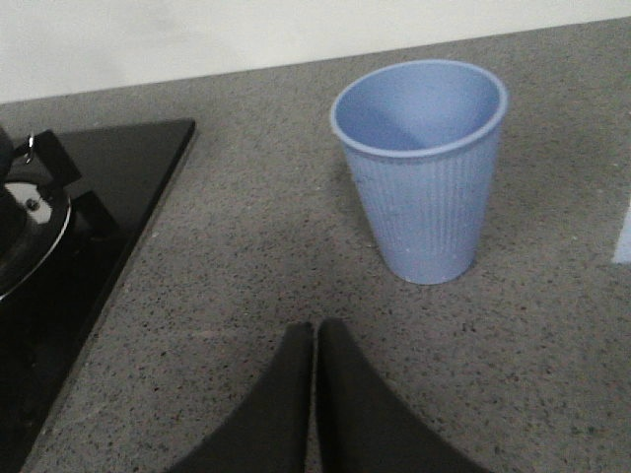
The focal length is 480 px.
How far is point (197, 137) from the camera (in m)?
0.460
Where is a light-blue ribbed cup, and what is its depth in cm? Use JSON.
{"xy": [417, 123], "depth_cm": 27.5}
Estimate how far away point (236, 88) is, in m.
0.516
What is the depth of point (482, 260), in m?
0.288
